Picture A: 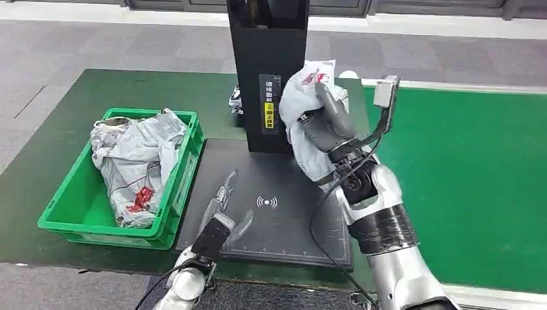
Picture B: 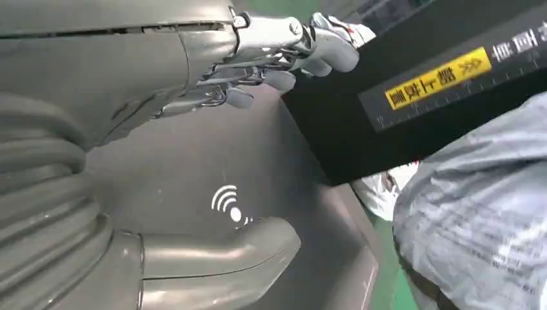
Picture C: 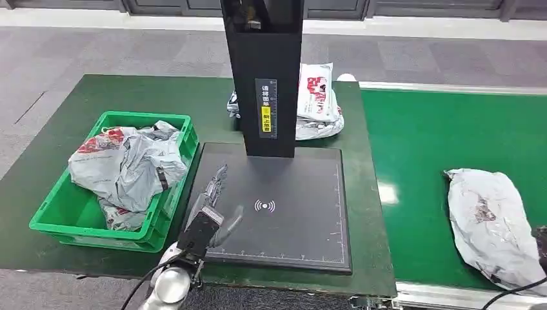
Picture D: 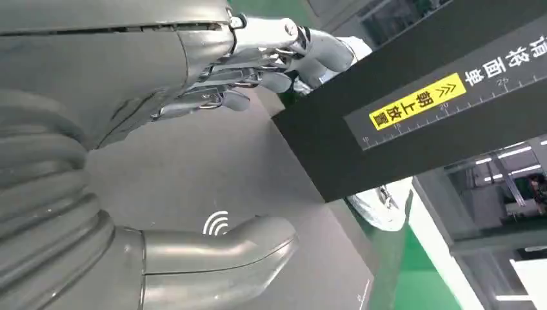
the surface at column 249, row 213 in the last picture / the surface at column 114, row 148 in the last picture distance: 13.5 cm
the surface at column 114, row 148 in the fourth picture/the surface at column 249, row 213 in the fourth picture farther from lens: the surface at column 249, row 213 in the fourth picture
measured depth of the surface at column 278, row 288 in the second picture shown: 24.3 cm
